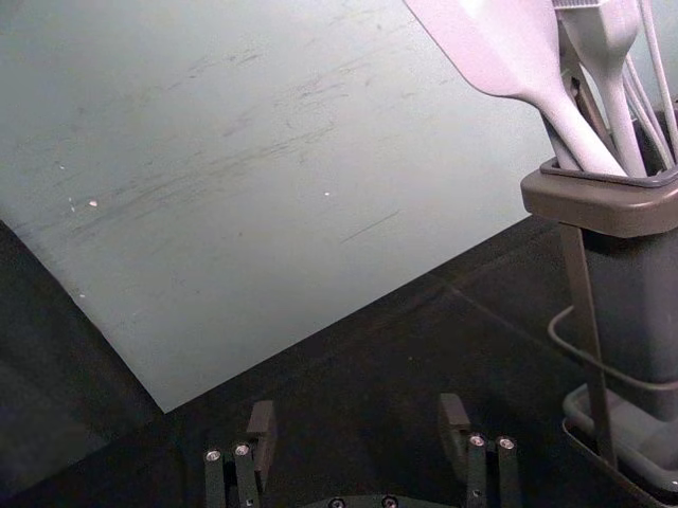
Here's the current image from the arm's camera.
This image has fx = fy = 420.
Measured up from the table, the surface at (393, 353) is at 0.0 cm.
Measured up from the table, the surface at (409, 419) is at 0.0 cm.
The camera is 32.0 cm above the table.
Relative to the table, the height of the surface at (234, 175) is 13.8 cm.
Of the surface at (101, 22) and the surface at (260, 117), the surface at (260, 117) is lower.
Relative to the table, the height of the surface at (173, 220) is 11.3 cm.
